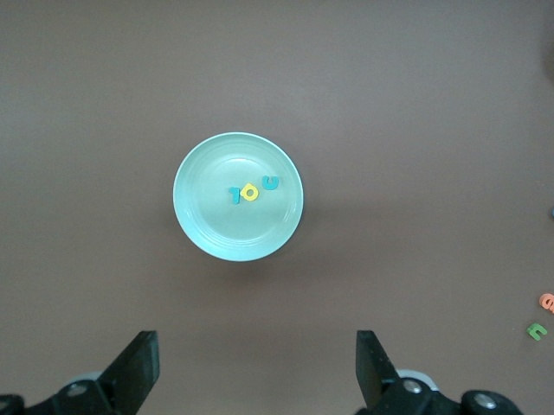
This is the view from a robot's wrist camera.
Operator: Estimate the camera's range to pixel column 524, row 275. (Unit: centimeters) Format: JSON
Robot: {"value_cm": 54.9}
Operator: depth from camera for the green plate @ column 208, row 225
(Unit: centimeters) Format: JSON
Robot: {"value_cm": 53.7}
Operator: Pixel column 532, row 240 is how far from the camera? (Unit: centimeters) Format: JSON
Robot: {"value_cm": 53.8}
Operator: Work out how far pixel column 451, row 326 is from the camera's viewpoint. (Unit: centimeters) Format: JSON
Robot: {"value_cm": 56.7}
Operator: So how far away from us is pixel column 222, row 176 in this picture? (Unit: centimeters) Format: JSON
Robot: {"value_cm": 52.2}
Operator: depth from camera for pixel column 241, row 312
(Unit: centimeters) Format: JSON
Robot: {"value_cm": 56.9}
